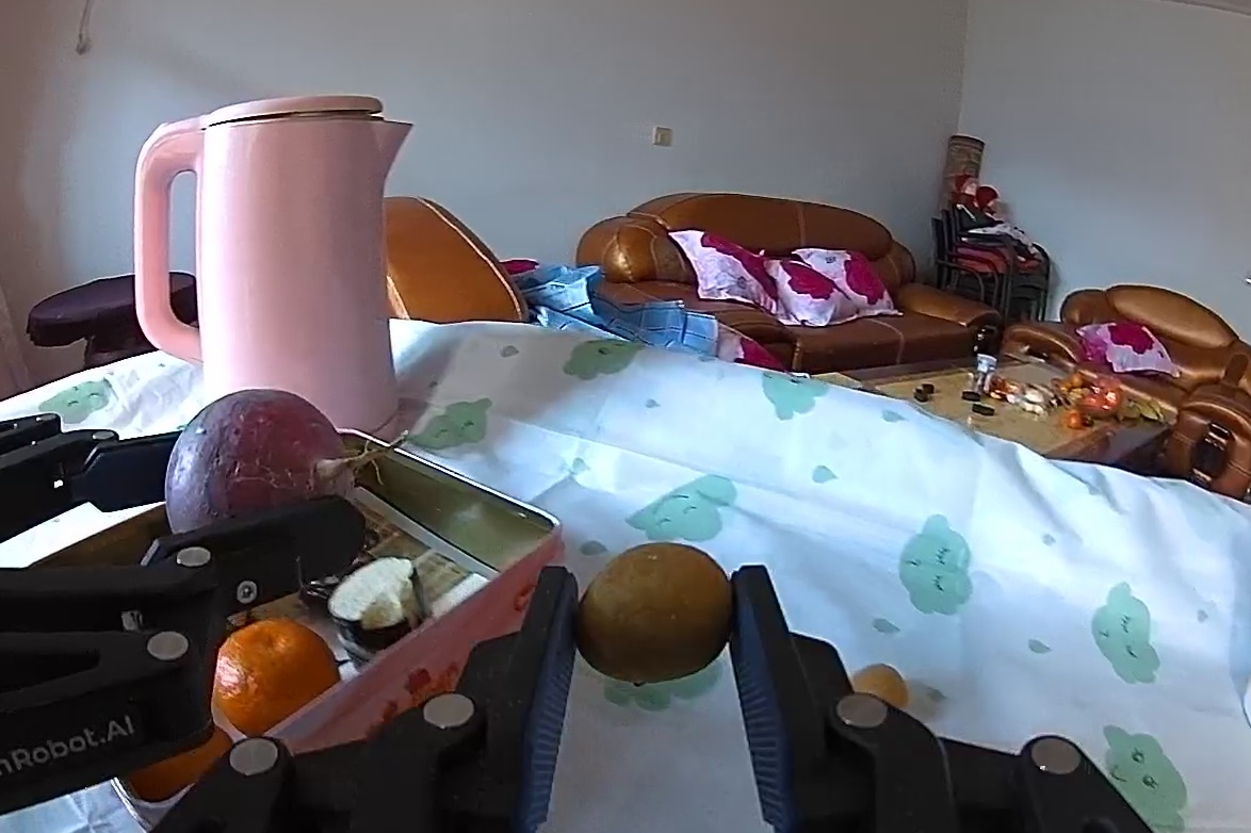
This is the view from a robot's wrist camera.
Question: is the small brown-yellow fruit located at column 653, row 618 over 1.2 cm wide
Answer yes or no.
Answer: yes

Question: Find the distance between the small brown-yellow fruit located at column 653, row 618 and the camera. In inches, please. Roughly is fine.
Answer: The small brown-yellow fruit located at column 653, row 618 sits about 4 in away.

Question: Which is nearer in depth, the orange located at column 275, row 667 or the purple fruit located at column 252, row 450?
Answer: That's the purple fruit.

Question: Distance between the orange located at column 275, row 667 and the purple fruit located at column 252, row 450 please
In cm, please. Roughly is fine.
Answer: Close to 9 cm.

